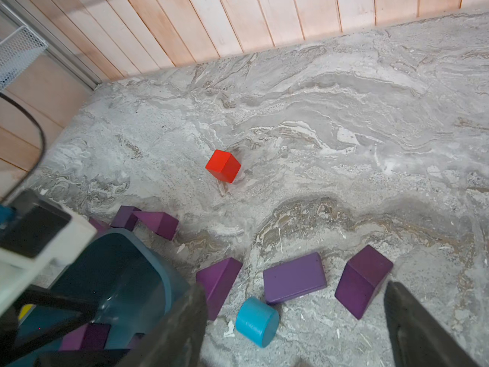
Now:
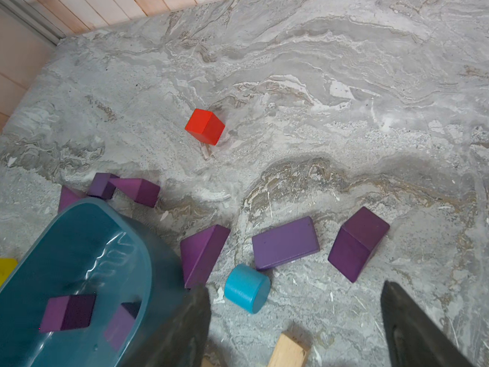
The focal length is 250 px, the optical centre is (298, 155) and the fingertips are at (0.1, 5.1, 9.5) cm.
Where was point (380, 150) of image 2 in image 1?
[383, 192]
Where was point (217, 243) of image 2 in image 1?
[230, 276]
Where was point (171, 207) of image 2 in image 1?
[187, 240]
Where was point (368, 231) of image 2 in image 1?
[372, 268]
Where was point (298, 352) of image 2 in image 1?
out of view
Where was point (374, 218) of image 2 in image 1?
[378, 255]
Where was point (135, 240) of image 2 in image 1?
[157, 269]
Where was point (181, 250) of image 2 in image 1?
[196, 282]
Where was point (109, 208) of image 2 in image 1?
[134, 238]
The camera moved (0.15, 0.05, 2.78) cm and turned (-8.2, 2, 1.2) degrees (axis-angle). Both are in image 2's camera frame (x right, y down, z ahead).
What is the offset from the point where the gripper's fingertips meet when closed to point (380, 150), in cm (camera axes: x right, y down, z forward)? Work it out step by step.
Same point in image 1: (383, 192)
Lens distortion: small
With the camera's turn undone = (383, 192) rotated by (8.2, -2, -1.2) degrees = (373, 154)
Disparity in x = 373 − 380 = -7 px, too small to triangulate
Depth ≈ 25.5 cm
Right of the camera = (x − centre x) × depth / focal length = (380 − 298) × 25.5 / 250 = 8.4 cm
Down from the camera = (y − centre y) × depth / focal length = (150 − 155) × 25.5 / 250 = -0.5 cm
Offset = (right, down, depth) − fingertips = (8.4, -0.5, 25.5) − (0.1, 5.1, 9.5) = (8.3, -5.6, 16.0) cm
Between the fingers? no
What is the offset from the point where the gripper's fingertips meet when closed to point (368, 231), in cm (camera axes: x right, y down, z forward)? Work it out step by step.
Same point in image 1: (372, 268)
Lens distortion: small
With the camera's turn undone = (372, 268) rotated by (8.2, -2, -1.2) degrees = (361, 225)
Disparity in x = 361 − 368 = -7 px, too small to triangulate
Depth ≈ 20.9 cm
Right of the camera ≈ 5.9 cm
Down from the camera ≈ 6.0 cm
Offset = (right, down, depth) − fingertips = (5.9, 6.0, 20.9) − (0.1, 5.1, 9.5) = (5.8, 0.9, 11.4) cm
Between the fingers? no
